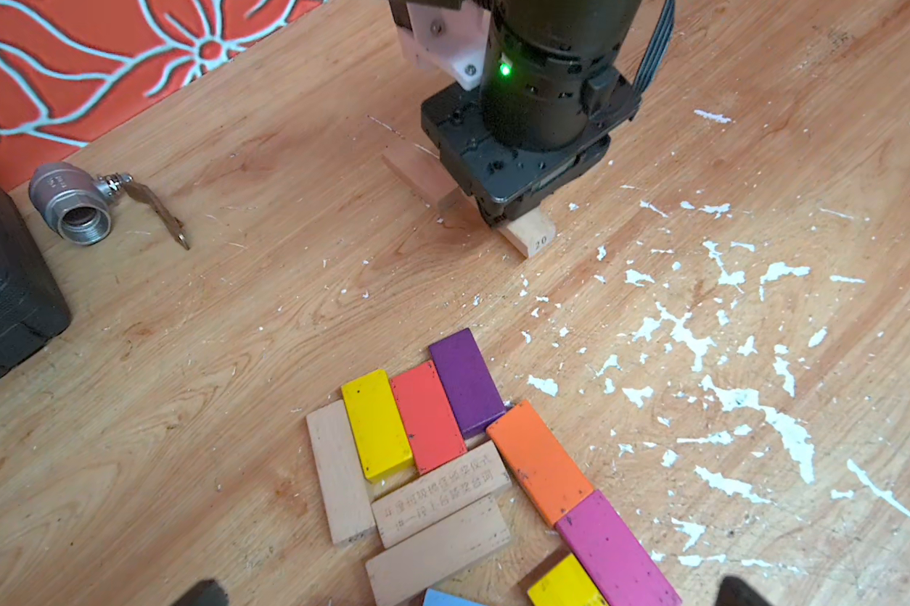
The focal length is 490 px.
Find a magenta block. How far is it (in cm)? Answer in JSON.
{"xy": [641, 596], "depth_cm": 23.2}
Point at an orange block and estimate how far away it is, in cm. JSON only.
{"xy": [554, 481], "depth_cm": 26.2}
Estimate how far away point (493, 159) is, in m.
0.245
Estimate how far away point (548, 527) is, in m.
0.265
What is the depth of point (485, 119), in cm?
24.7
